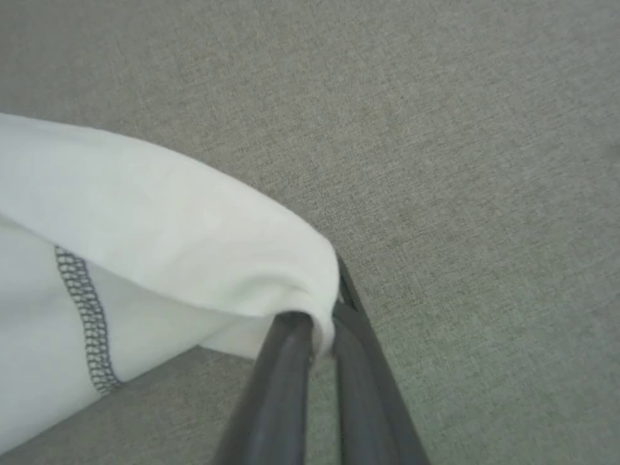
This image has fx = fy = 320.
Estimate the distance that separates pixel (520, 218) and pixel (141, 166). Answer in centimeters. 15.2 centimeters
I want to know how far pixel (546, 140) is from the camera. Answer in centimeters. 12.9 centimeters
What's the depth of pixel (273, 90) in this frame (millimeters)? 140 millimeters
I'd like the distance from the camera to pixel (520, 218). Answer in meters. 0.124 meters
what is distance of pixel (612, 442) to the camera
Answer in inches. 4.3 inches
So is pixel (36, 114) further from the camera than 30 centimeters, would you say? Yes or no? No
